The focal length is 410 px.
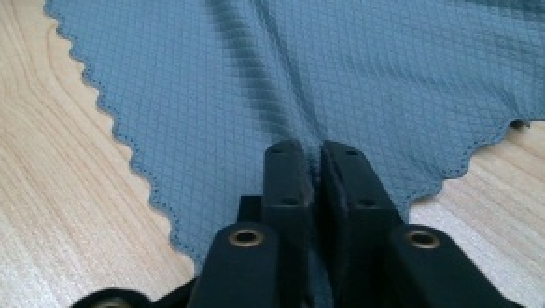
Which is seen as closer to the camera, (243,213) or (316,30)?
(243,213)

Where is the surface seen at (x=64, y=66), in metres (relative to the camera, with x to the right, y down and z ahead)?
(-0.072, -0.031, 0.142)

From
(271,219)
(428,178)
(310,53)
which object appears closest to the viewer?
(271,219)

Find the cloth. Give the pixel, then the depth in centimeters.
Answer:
[349, 42], 13.4 centimeters

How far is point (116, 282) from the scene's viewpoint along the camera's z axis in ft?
0.343

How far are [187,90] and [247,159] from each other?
1.31 inches

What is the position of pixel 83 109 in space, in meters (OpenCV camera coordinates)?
(-0.062, -0.015, 0.133)

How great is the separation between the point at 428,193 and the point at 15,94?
5.28 inches

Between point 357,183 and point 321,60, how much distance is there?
59mm

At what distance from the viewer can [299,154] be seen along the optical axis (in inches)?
3.65

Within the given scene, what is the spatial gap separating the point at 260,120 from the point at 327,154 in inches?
1.11

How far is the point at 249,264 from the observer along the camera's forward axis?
0.064m

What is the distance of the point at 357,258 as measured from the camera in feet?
0.241

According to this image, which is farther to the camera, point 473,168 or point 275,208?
point 473,168

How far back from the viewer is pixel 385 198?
76 millimetres

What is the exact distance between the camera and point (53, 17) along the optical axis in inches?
6.10

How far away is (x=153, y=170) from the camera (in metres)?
0.105

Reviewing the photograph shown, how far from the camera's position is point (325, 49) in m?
0.131
